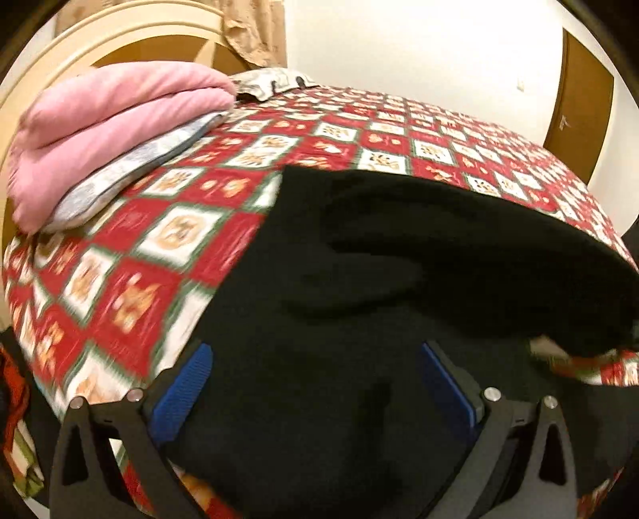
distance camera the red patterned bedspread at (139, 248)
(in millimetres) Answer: 206 mm
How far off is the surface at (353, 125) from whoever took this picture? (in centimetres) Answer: 45.9 cm
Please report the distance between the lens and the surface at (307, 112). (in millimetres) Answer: 533 mm
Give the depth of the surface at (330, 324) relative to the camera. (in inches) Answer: 6.1 in
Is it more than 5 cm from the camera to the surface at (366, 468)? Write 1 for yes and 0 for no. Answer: 1
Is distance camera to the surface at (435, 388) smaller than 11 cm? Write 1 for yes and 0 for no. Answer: 1
